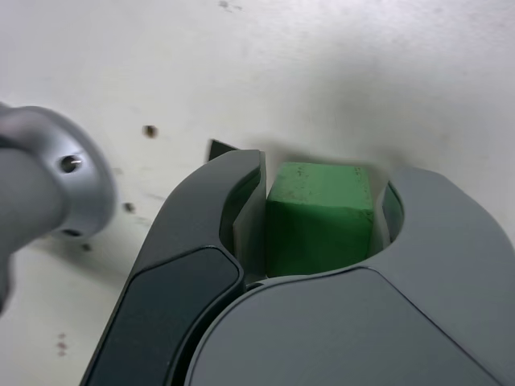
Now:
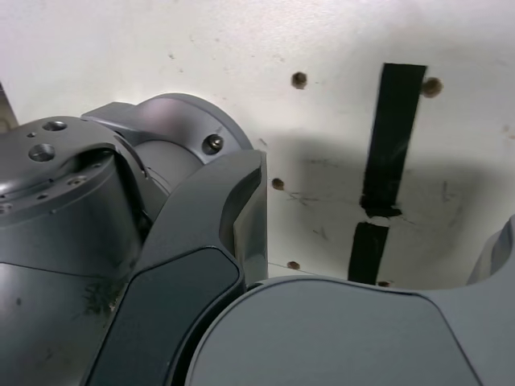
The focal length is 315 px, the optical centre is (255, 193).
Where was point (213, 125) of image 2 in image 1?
[75, 147]
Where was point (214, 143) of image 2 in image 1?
[73, 162]
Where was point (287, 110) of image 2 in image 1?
[140, 151]
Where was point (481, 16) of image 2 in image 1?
[273, 128]
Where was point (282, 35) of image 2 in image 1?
[139, 93]
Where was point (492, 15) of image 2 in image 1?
[279, 130]
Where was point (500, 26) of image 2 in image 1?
[284, 139]
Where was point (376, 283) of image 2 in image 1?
hidden
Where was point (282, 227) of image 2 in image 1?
[130, 244]
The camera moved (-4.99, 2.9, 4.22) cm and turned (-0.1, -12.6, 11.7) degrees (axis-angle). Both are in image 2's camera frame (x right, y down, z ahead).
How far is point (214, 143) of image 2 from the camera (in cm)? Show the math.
Match in image 1: (73, 162)
Lens distortion: small
Corrected for the turn = (73, 162) rotated by (0.1, 12.6, -11.7) degrees = (154, 192)
Shift in x = 154 − 214 = -60 px
Pixels from centre = 154 − 255 = -101 px
Depth = (focal length × move right − pixels from centre × move ahead) ÷ shift = (315 × (-4.99) − (-101) × 4.22) ÷ (-60) = (-1571.85 − (-426.22)) ÷ (-60) = -1145.63 ÷ (-60) = 19.1 cm
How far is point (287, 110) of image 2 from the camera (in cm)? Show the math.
Match in image 1: (140, 151)
Lens distortion: small
Corrected for the turn = (140, 151) rotated by (0.1, 12.6, -11.7) degrees = (208, 169)
Shift in x = 208 − 287 = -79 px
Pixels from centre = 208 − 255 = -47 px
Depth = (focal length × move right − pixels from centre × move ahead) ÷ shift = (315 × (-4.99) − (-47) × 4.22) ÷ (-79) = (-1571.85 − (-198.34)) ÷ (-79) = -1373.51 ÷ (-79) = 17.4 cm
